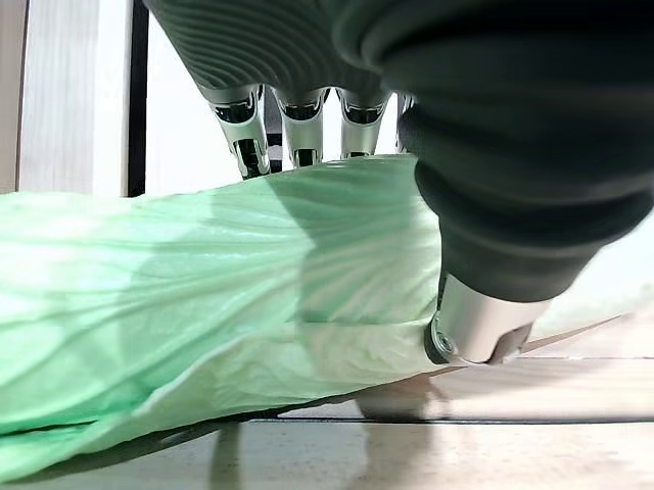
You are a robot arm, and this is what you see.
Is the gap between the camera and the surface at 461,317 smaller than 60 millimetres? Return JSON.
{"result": false}

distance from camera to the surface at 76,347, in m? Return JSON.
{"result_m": 0.103}

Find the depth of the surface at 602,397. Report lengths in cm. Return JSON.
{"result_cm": 12.0}

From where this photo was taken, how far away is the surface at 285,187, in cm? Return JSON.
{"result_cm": 12.3}

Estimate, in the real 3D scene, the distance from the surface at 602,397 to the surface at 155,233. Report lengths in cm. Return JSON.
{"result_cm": 17.6}

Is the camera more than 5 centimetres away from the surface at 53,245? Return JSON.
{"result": true}

